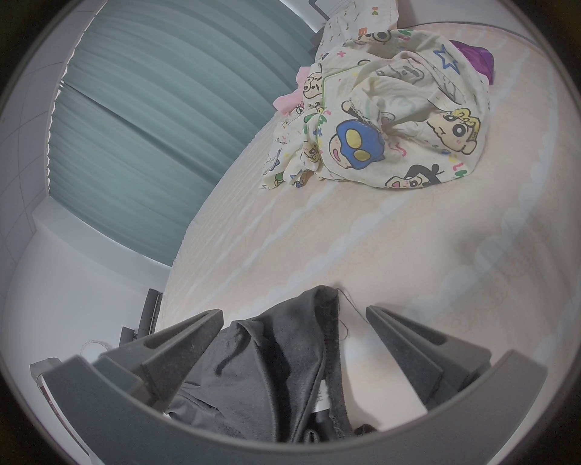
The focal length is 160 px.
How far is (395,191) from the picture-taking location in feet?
0.386

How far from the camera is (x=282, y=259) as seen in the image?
18.4 centimetres

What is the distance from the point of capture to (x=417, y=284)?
8.0cm

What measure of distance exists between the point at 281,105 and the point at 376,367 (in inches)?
13.76

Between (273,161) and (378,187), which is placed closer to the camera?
(378,187)

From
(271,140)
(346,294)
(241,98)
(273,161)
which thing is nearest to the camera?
(346,294)

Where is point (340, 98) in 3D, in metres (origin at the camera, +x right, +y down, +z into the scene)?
(0.040, -0.106, 0.097)

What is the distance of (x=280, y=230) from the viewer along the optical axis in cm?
21.4

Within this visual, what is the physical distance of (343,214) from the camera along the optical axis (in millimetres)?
149

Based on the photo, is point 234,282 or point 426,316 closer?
point 426,316

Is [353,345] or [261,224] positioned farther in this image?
[261,224]

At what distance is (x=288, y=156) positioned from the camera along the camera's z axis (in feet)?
0.681

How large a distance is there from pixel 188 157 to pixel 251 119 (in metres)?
0.673

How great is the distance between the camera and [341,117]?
97 millimetres

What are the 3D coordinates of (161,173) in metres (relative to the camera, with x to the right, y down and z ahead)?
(-1.267, -0.584, 1.222)

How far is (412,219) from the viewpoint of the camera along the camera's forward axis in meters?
0.099

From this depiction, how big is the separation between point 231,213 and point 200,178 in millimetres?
1274

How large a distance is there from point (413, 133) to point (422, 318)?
131 millimetres

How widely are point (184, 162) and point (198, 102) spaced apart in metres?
0.559

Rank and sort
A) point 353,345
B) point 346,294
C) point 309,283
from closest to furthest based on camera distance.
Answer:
point 353,345, point 346,294, point 309,283

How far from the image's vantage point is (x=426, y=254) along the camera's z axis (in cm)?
8.3

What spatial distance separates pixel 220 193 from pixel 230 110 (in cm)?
84.9

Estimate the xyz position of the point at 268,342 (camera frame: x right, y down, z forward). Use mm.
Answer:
(-19, 96, 121)
